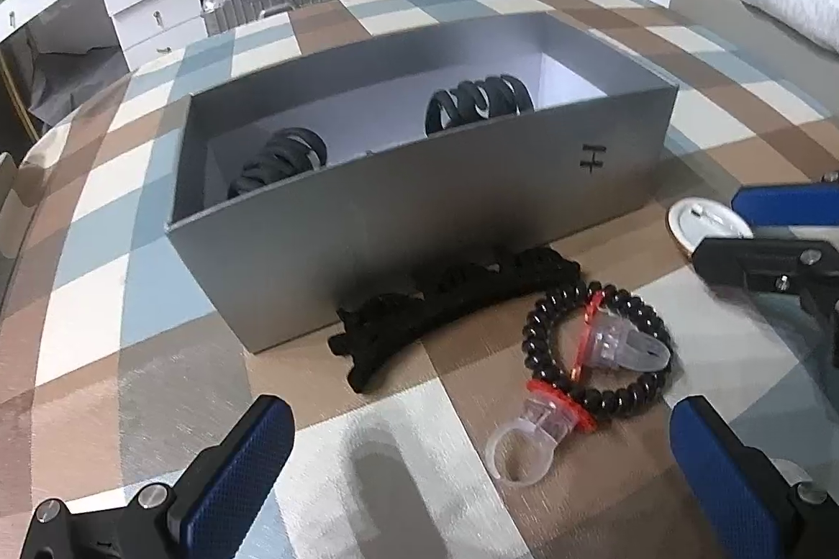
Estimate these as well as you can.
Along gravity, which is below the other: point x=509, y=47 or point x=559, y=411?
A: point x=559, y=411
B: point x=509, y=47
A

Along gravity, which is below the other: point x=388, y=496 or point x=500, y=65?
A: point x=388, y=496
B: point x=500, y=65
A

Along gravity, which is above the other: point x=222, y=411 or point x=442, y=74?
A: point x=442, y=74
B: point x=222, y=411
A

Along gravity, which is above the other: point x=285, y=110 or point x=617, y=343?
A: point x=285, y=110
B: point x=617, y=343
A

